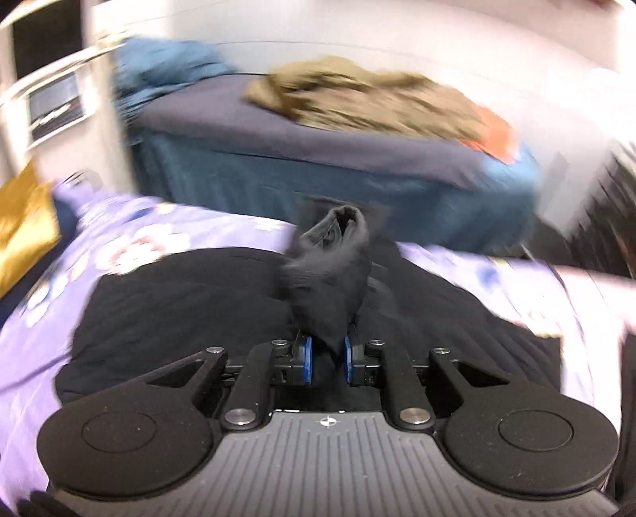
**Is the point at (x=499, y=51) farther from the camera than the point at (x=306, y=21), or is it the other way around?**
the point at (x=306, y=21)

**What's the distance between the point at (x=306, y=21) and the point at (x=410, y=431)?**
approx. 165.0 cm

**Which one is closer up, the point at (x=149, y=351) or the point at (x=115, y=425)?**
the point at (x=115, y=425)

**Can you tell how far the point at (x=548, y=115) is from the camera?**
approx. 85.7 cm

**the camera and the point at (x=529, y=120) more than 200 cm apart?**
no

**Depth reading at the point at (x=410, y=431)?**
approx. 5.5 cm

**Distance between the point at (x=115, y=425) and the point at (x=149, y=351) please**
approx. 20.0 cm

